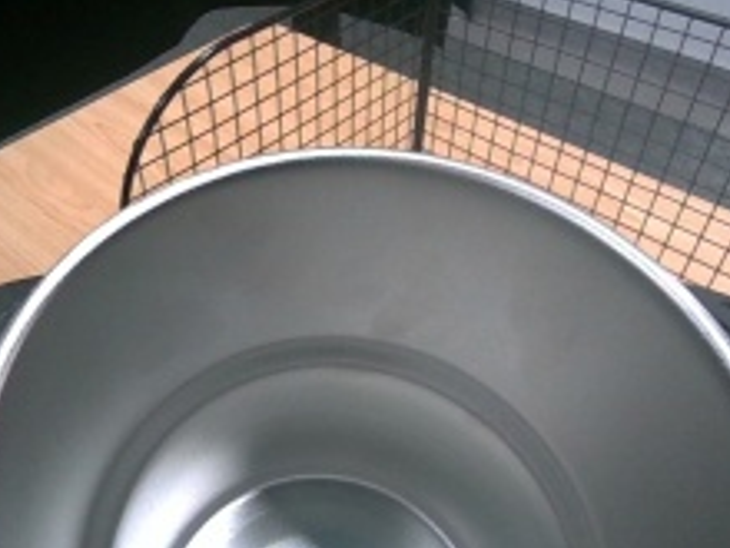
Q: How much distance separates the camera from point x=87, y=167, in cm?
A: Maybe 48.8 centimeters.
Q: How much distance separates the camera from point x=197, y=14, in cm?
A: Maybe 152.6 centimeters.
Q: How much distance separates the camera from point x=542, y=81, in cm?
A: Maybe 178.1 centimeters.
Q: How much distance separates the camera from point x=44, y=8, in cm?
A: Maybe 119.9 centimeters.
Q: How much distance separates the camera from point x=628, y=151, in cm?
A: Maybe 162.3 centimeters.
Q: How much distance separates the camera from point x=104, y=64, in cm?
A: Maybe 136.7 centimeters.
